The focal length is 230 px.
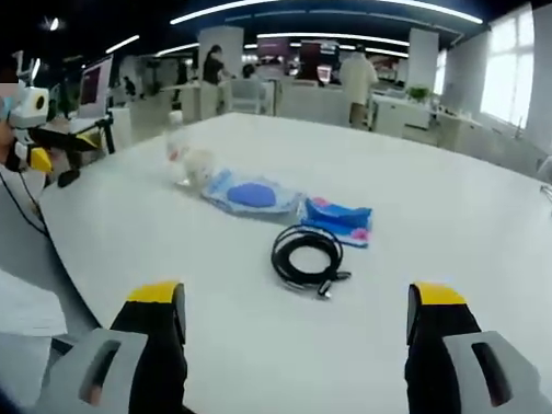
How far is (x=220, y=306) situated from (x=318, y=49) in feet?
11.988

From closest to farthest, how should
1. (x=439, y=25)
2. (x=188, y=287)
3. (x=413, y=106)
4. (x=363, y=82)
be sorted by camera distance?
(x=188, y=287), (x=363, y=82), (x=413, y=106), (x=439, y=25)

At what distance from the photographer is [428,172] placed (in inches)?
25.20

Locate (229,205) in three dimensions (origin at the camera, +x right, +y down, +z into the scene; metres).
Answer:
(-0.093, -0.002, 0.458)

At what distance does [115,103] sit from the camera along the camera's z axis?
3843mm

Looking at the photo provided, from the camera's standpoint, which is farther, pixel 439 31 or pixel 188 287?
pixel 439 31

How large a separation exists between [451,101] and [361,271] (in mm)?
5948

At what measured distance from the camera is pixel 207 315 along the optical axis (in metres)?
0.261

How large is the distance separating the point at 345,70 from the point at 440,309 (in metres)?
2.942

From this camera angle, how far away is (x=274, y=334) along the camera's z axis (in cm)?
24.4

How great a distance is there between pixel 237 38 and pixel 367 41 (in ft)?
10.502

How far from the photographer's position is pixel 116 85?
145.95 inches

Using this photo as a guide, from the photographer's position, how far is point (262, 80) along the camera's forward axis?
3137mm

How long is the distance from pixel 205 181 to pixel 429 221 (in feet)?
1.667

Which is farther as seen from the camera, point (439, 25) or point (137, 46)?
point (137, 46)

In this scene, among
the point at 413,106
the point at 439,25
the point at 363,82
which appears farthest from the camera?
the point at 439,25

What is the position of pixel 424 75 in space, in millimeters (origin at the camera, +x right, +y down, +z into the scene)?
(3572, -3111, 4061)

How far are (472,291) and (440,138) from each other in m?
4.064

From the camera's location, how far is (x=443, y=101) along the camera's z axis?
432.4cm

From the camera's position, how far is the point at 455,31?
111.95 inches

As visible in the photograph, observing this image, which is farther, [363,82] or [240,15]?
[240,15]

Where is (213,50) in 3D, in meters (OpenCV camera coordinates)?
(-1.112, -2.570, 3.138)

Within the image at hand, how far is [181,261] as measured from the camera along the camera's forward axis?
0.338 metres
